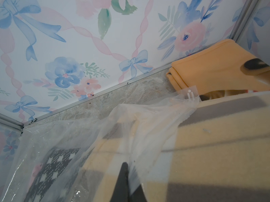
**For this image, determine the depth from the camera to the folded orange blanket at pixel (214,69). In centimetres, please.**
46.0 centimetres

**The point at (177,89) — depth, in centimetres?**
46.8 centimetres

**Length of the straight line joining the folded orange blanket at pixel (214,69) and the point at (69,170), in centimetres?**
58.2 centimetres

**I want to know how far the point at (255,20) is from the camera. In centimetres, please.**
51.8 centimetres

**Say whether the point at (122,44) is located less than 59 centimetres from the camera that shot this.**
Yep

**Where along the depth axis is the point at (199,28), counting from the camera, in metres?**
0.522 metres

